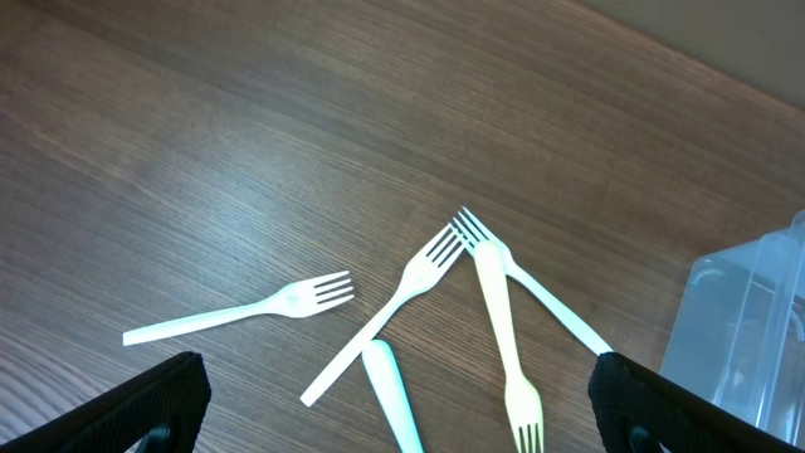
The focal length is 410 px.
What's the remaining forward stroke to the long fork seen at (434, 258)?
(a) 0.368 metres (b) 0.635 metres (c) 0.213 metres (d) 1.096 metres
(c) 0.213 metres
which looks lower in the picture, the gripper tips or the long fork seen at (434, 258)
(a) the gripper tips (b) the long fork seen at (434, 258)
(a) the gripper tips
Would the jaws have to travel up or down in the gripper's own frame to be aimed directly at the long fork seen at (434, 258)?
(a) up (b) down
(b) down
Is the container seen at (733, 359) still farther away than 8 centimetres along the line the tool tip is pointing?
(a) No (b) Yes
(b) Yes
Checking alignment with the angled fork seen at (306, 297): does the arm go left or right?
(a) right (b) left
(b) left
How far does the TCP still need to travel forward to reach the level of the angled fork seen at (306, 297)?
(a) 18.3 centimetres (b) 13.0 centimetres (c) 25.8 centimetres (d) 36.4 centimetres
(a) 18.3 centimetres
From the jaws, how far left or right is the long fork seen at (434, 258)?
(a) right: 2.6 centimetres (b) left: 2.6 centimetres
(a) right: 2.6 centimetres
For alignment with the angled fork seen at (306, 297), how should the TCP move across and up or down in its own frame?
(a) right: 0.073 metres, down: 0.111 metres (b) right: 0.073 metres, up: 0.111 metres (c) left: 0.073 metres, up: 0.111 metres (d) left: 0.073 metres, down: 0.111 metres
(d) left: 0.073 metres, down: 0.111 metres
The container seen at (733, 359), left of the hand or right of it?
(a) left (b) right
(b) right
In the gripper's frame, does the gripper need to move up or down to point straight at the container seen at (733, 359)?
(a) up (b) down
(b) down
